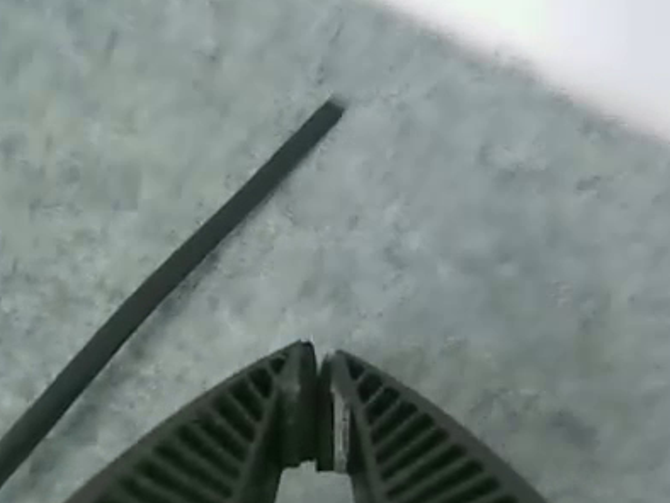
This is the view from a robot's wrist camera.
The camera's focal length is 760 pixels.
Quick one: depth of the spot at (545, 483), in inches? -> 6.6 inches
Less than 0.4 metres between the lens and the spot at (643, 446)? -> yes
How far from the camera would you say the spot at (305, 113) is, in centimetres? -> 19.2 centimetres
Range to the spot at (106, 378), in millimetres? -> 157 millimetres
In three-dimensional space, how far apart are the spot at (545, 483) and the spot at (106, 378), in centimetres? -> 9.5 centimetres
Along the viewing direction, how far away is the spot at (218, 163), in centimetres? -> 18.1 centimetres
